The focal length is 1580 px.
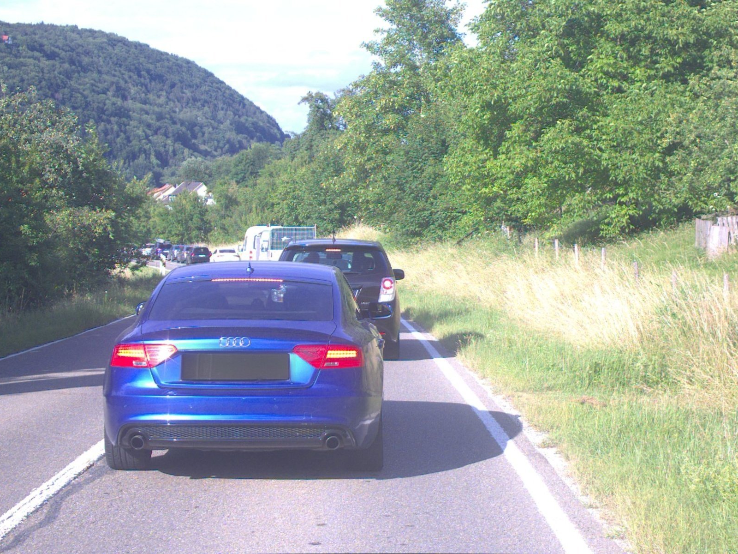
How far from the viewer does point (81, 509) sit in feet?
29.4

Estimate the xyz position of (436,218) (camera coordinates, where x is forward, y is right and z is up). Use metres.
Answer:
(72.96, 3.12, 2.70)

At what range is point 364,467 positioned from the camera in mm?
10091

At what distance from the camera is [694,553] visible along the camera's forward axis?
7.47 metres

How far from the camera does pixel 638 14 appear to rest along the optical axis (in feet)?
147

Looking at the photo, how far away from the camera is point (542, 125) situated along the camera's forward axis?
4778 cm

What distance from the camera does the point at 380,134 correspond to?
78.5m

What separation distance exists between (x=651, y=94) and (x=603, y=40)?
3998mm

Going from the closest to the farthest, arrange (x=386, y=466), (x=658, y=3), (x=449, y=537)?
(x=449, y=537) < (x=386, y=466) < (x=658, y=3)

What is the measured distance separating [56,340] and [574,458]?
48.3 feet

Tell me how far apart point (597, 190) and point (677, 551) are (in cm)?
3830

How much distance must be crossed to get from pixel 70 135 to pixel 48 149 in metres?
0.74

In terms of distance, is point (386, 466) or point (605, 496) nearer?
point (605, 496)

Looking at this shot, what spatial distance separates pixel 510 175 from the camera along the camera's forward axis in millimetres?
46255

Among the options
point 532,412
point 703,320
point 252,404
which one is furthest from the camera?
point 703,320

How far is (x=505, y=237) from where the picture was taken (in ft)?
186

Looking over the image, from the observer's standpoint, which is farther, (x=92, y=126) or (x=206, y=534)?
(x=92, y=126)

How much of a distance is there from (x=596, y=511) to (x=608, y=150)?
36267mm

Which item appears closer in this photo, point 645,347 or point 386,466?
point 386,466

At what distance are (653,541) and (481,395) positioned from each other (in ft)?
27.6

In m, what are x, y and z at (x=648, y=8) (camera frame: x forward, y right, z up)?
(44.94, 7.96, 7.58)

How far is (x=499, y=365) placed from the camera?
18.8 m

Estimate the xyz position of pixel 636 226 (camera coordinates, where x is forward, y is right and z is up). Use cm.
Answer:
(4908, 832, 154)
